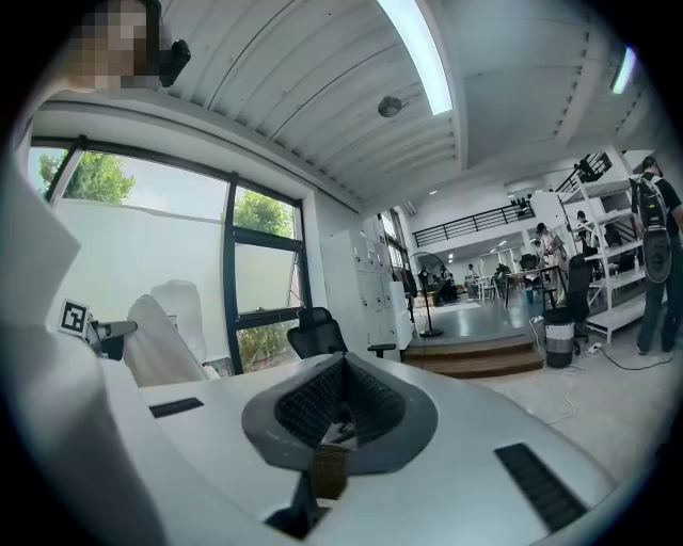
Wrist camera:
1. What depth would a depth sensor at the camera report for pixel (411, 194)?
Pixel (411, 194) sits about 8 feet away.
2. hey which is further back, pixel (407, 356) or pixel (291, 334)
Pixel (407, 356) lies farther out.
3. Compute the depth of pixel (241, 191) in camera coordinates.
Looks like 5 feet.
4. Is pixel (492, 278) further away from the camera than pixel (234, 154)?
Yep
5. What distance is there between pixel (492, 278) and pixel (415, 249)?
My estimate is 9 feet.
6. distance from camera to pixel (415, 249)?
It's 17 feet away.
